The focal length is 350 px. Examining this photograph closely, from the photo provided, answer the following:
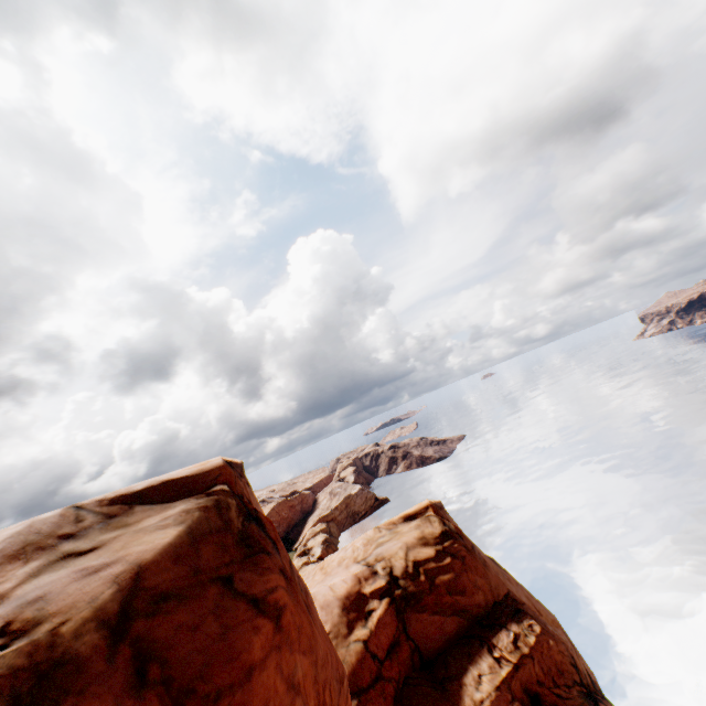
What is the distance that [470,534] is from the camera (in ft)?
198

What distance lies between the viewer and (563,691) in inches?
602

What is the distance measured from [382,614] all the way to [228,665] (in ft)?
46.7

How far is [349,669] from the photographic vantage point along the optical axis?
1422 centimetres

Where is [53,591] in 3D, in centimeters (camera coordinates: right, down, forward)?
(-456, 364, 538)

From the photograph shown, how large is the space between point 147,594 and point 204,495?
105 inches

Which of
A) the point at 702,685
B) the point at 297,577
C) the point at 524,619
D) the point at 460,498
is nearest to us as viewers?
the point at 297,577

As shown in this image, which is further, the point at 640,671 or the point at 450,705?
the point at 640,671

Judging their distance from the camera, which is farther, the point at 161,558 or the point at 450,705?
the point at 450,705

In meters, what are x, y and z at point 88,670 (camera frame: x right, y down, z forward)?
(-3.34, 4.01, 4.47)

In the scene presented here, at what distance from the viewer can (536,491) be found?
6550 cm

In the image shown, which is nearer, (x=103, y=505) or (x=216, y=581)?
(x=216, y=581)

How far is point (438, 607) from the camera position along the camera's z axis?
18109 mm

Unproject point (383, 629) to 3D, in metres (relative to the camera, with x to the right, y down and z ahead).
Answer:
(1.40, 12.72, 16.25)

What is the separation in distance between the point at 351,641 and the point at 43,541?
13.9 metres

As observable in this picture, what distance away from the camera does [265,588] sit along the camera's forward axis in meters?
6.50

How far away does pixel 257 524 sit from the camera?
8156 mm

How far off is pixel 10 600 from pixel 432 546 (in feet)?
67.5

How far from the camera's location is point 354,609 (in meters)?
17.0

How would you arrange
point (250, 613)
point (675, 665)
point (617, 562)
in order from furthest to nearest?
1. point (617, 562)
2. point (675, 665)
3. point (250, 613)

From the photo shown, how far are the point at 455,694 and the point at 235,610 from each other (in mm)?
14354

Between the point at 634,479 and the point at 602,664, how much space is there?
35125mm

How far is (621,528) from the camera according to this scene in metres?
45.3
